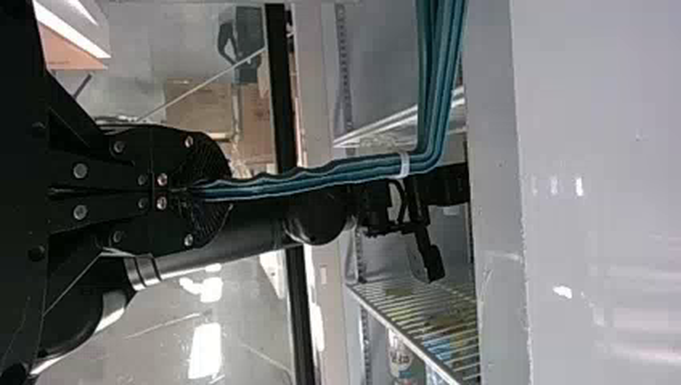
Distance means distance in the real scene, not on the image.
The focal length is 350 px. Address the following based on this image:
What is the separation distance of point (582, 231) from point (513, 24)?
130 millimetres

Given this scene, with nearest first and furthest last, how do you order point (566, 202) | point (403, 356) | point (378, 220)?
point (566, 202)
point (378, 220)
point (403, 356)

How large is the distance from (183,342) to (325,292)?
275 mm

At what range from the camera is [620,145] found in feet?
0.704

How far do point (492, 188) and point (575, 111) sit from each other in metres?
0.067

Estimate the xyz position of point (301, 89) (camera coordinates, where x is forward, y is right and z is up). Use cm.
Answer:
(63.9, -7.2, 18.8)

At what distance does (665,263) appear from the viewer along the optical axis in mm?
226

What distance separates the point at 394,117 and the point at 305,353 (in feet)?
1.514

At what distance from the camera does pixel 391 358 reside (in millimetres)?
622

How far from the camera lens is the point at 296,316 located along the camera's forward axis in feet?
2.067

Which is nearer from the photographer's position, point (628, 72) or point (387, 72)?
point (628, 72)

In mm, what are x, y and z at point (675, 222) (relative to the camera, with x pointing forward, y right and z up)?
(225, 218, -20)

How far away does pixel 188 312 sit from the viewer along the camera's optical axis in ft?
2.097

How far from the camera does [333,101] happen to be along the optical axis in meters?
0.650

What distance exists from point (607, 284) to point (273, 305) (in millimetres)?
567

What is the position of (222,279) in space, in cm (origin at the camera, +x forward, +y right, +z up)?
(65.2, -22.2, -16.7)

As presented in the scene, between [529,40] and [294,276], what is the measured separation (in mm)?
530

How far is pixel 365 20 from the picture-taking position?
0.581 meters

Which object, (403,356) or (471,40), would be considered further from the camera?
(403,356)

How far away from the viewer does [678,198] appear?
225mm

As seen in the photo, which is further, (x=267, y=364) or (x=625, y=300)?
(x=267, y=364)

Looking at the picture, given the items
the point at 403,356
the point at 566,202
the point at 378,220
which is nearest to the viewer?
the point at 566,202

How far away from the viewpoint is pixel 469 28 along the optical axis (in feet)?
0.715
